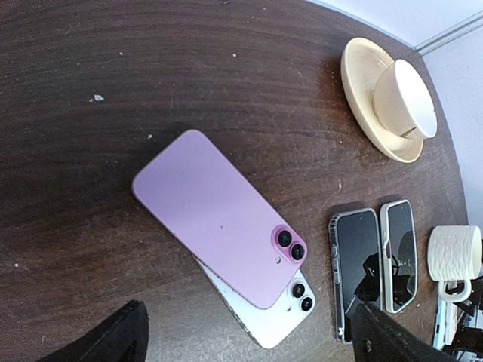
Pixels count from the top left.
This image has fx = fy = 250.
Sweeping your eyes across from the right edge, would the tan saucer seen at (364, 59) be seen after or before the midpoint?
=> Before
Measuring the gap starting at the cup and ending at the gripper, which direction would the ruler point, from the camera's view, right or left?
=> Left
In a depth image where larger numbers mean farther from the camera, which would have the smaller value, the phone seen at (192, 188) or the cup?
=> The phone
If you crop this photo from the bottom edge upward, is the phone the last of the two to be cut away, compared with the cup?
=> Yes
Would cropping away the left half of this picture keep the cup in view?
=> Yes
